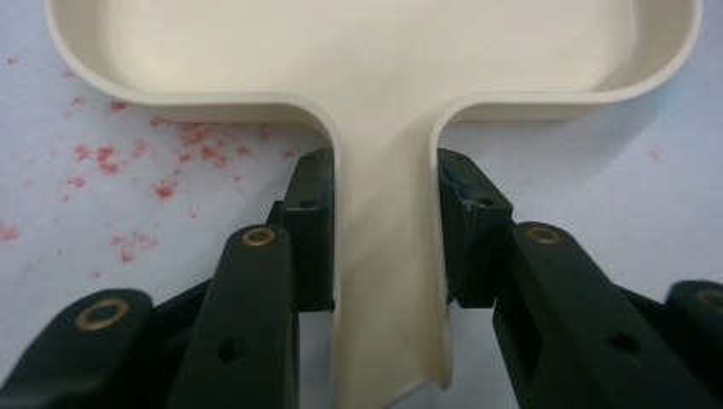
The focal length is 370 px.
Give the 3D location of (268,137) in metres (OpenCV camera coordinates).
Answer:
(-0.027, -0.020, 0.109)

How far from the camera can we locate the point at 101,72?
0.09 meters

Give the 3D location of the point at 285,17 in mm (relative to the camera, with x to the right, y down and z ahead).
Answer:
(-21, -53, 104)

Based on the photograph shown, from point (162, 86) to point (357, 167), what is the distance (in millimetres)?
58

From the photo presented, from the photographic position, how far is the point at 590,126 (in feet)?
0.37

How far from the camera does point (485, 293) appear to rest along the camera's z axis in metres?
0.07

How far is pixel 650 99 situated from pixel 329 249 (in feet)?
0.37

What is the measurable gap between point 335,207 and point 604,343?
0.05m

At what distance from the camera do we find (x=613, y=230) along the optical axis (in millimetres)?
108

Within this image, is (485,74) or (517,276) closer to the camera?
(517,276)

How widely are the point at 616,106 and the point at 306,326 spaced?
113mm

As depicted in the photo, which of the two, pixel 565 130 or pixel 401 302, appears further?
pixel 565 130

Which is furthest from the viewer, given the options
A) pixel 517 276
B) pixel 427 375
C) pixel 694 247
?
pixel 694 247

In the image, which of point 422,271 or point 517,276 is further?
point 422,271

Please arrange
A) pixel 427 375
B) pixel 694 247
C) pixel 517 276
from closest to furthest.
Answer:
1. pixel 517 276
2. pixel 427 375
3. pixel 694 247

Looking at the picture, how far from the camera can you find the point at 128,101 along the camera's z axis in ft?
0.28

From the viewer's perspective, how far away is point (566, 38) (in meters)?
0.11

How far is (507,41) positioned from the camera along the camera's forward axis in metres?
0.10

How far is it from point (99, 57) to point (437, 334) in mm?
112

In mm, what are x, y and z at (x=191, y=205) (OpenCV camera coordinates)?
(-48, 0, 106)

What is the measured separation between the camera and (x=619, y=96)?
0.09 metres

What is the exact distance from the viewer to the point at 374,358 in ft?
0.29

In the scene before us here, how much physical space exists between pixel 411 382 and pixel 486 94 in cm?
7.1
